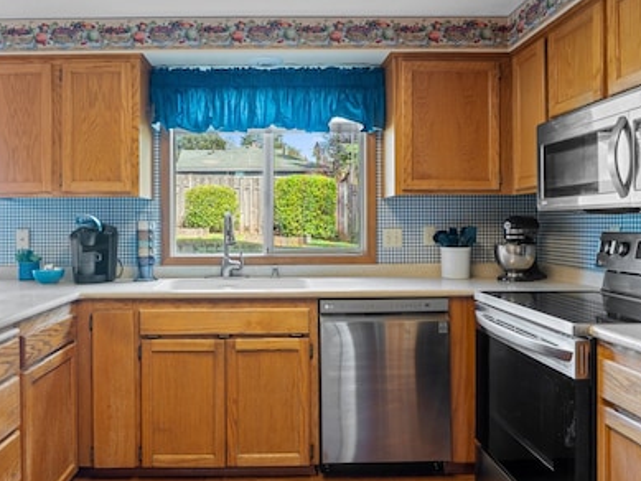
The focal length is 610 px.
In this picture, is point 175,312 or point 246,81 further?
point 246,81

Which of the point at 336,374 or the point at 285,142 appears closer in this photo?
the point at 336,374

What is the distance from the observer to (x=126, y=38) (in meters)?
2.92

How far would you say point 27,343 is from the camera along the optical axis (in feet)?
6.81

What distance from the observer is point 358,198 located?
3.47 metres

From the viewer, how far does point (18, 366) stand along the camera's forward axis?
2019mm

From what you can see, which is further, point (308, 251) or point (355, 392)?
point (308, 251)

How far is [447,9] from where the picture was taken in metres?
2.95

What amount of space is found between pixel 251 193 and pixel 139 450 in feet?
4.89

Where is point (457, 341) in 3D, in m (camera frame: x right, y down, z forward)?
(0.61, 0.46, 2.79)

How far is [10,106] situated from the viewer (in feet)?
9.41

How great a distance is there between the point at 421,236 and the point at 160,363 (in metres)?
1.59

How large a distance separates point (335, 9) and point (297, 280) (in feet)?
4.38

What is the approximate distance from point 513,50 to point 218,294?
186 cm

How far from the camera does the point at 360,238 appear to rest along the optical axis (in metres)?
3.45

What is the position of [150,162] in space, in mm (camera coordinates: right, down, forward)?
(-932, -429, 3263)

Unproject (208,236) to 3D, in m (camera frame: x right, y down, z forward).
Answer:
(-0.64, -0.02, 3.39)

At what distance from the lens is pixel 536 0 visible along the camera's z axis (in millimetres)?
2801

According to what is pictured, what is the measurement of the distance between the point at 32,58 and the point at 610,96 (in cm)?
254

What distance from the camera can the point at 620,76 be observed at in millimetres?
2264

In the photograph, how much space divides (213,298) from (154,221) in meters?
0.82
